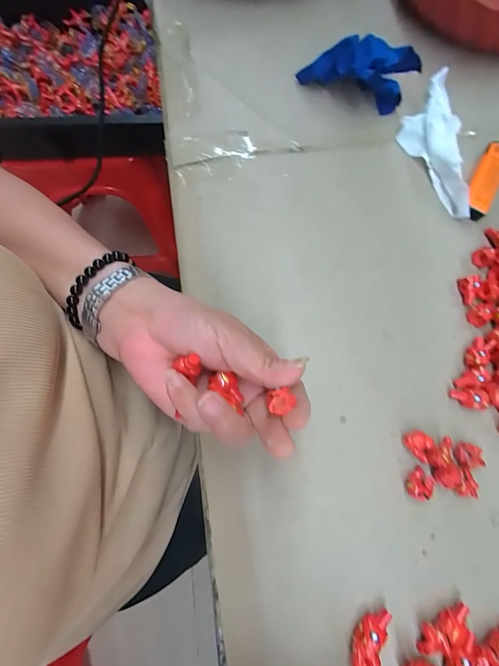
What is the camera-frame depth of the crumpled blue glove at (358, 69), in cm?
30.8
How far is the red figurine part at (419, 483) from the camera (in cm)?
23.8
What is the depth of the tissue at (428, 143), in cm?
30.2
